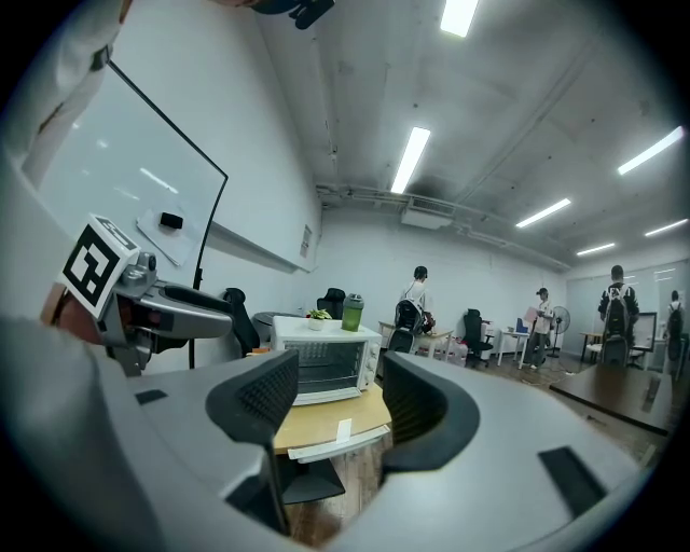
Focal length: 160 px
Need the farther of the spot at pixel (306, 249) and the spot at pixel (235, 301) from the camera. Answer: spot at pixel (306, 249)
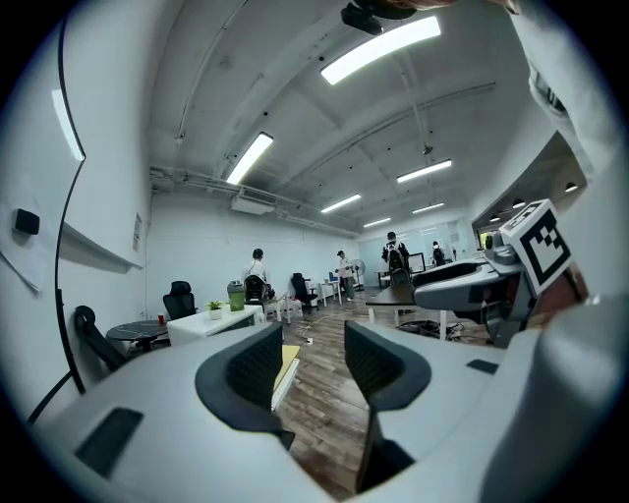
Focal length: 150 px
Need the farther of the spot at pixel (312, 382) and the spot at pixel (360, 200) from the camera. Answer: spot at pixel (360, 200)
